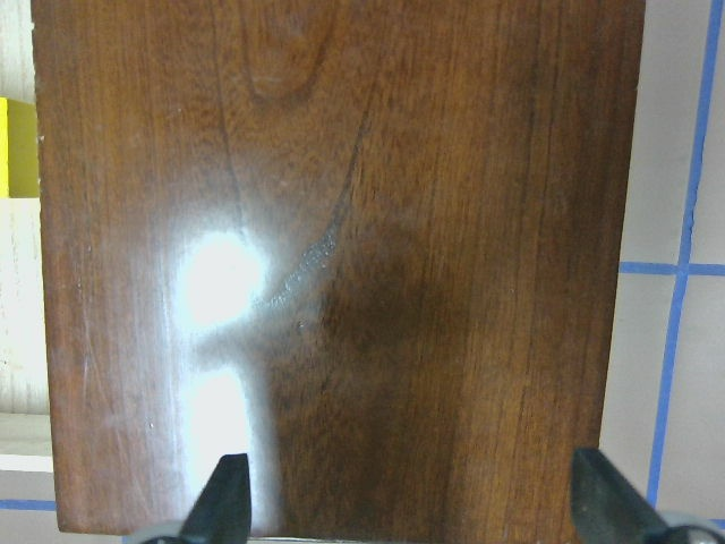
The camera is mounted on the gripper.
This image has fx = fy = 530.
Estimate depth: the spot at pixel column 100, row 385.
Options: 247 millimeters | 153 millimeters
247 millimeters
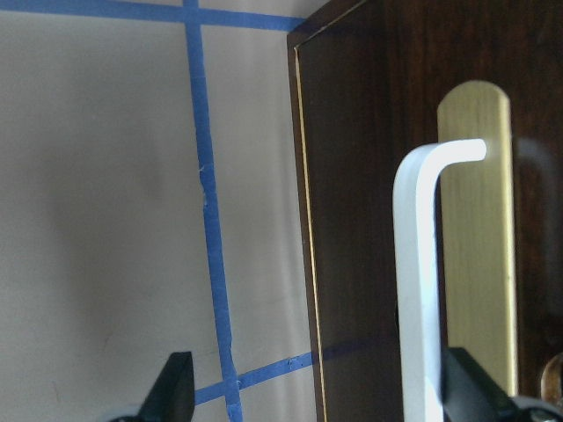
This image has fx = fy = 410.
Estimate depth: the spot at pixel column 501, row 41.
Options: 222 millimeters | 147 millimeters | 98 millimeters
147 millimeters
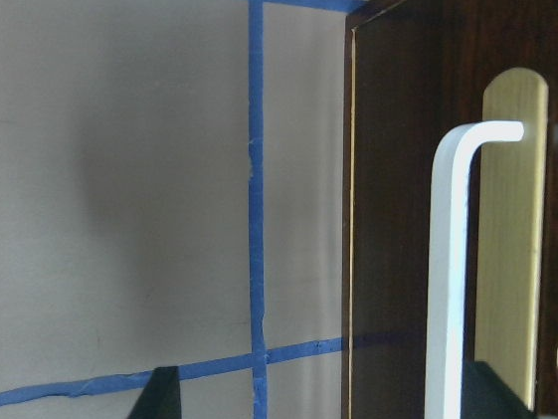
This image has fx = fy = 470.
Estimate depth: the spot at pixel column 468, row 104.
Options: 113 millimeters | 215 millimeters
215 millimeters
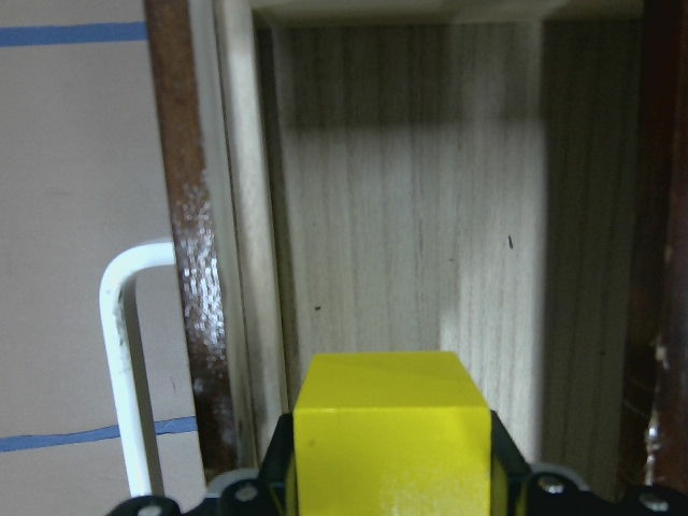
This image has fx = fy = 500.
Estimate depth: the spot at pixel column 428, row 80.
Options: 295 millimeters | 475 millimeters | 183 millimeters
183 millimeters
